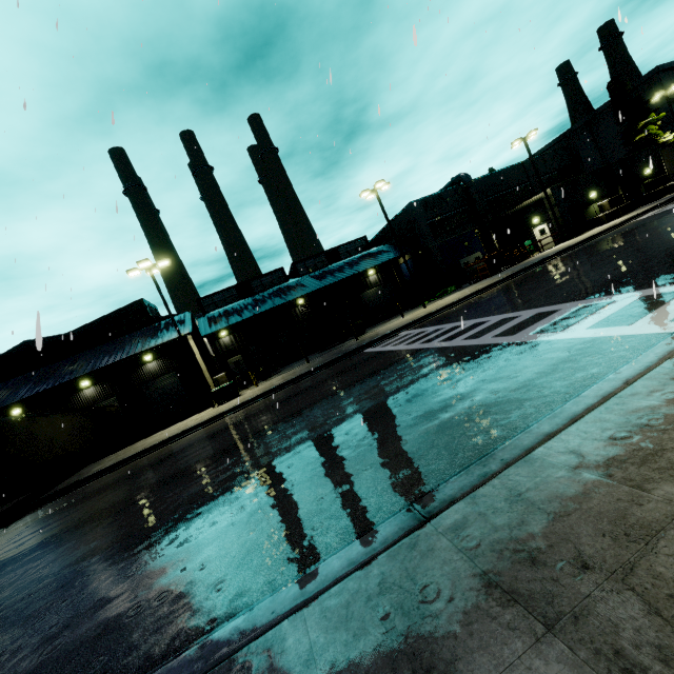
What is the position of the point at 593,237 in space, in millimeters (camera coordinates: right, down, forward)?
(18821, -7304, 24734)

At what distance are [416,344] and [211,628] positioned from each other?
1158cm

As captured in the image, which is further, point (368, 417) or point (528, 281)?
point (528, 281)

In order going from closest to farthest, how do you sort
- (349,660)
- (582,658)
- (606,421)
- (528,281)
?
1. (582,658)
2. (349,660)
3. (606,421)
4. (528,281)

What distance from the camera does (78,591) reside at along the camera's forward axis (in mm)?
5309

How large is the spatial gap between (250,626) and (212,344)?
35.8 m

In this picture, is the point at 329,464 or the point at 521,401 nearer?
the point at 521,401

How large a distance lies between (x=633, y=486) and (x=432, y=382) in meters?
5.42

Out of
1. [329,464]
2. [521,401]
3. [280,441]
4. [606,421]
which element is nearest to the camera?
[606,421]

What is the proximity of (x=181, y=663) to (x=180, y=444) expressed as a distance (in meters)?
13.5

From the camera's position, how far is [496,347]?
27.8ft

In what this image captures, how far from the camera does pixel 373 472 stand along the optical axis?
4945mm

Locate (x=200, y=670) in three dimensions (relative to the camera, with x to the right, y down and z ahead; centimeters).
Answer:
(-102, 249, 251)

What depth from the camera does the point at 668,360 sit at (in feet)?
12.9

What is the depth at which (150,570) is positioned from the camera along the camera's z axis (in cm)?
497

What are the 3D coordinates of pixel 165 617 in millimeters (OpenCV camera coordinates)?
(-1910, 3133, 3762)

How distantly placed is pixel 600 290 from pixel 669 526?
9.51m

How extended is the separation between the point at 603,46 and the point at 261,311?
7195 centimetres

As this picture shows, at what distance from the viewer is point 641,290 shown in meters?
7.89

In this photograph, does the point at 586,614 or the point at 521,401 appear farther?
the point at 521,401

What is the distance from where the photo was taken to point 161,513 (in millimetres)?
7176

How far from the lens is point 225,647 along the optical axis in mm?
2621

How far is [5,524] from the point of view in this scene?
14.1 meters
